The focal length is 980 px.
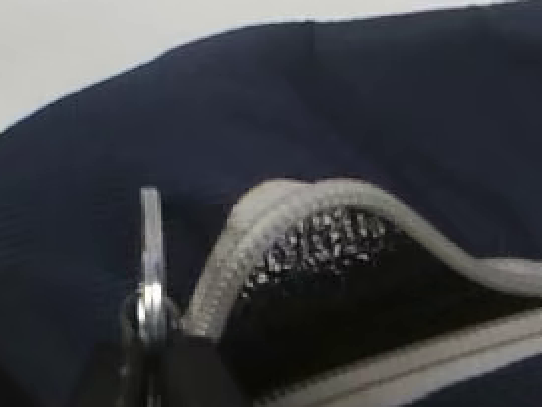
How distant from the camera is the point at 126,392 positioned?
0.100 metres

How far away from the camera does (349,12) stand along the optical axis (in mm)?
438

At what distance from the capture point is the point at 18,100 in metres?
0.408

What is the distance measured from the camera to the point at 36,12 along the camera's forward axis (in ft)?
1.417

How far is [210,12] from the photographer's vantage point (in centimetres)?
43.6

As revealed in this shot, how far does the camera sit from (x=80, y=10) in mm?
433

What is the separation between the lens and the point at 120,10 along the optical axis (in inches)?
17.09
